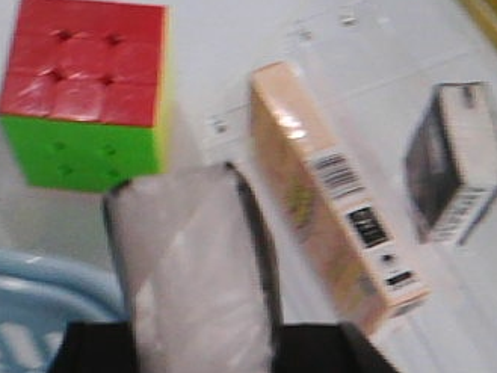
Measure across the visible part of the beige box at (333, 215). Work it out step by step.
Actual size ≈ 15.4 cm
Opposite edges: (251, 75), (392, 316)
Size in pixels = √((392 - 251)² + (316 - 75)²) = 279 px
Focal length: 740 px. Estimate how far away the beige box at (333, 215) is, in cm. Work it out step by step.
Distance from the camera = focal length × actual size / size in pixels = 740 × 15.4 / 279 = 40.8 cm
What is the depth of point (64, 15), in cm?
43.7
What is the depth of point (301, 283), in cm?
45.6
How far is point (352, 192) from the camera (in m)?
0.390
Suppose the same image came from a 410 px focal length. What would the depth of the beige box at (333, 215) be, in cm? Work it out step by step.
Distance from the camera = focal length × actual size / size in pixels = 410 × 15.4 / 279 = 22.6 cm
